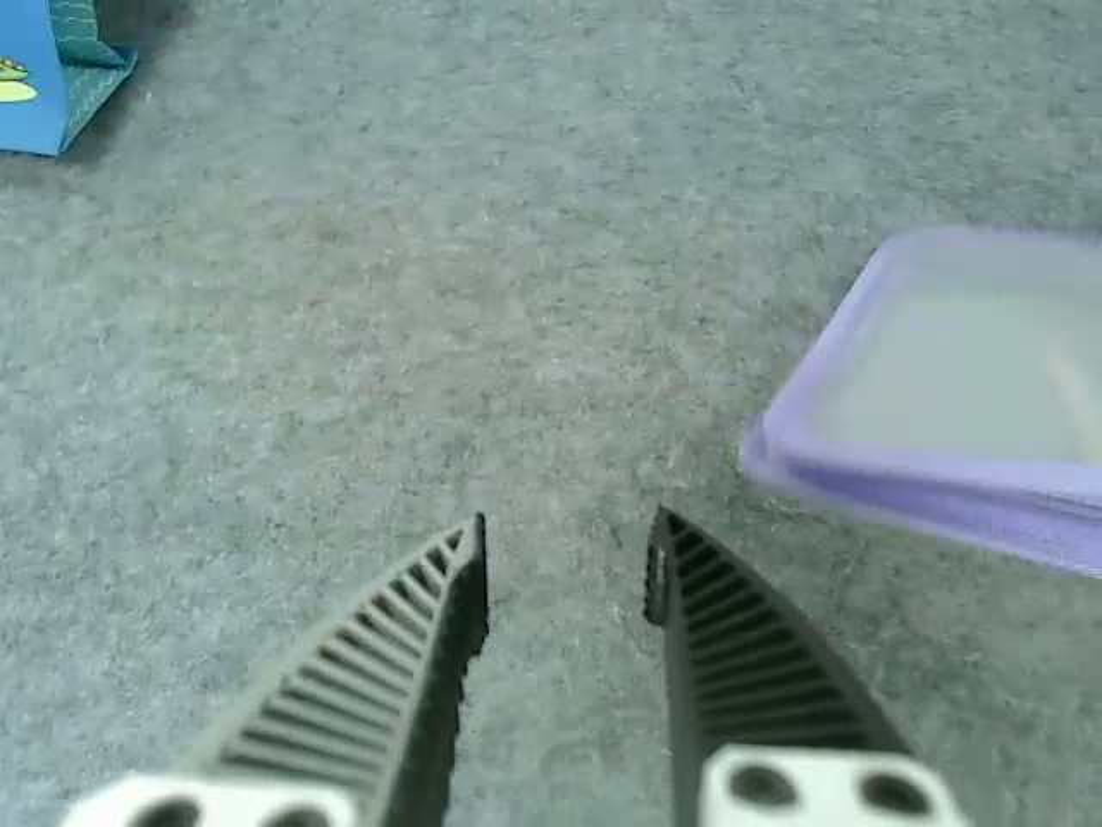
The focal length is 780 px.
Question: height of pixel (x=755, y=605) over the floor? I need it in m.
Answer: Its height is 0.194 m.

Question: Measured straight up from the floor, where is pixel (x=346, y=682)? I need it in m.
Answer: It's 0.208 m up.

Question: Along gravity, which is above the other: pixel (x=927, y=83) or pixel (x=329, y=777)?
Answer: It's pixel (x=329, y=777).

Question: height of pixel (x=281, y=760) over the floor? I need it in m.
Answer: Its height is 0.217 m.

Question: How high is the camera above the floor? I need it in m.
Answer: The camera is at 0.303 m.

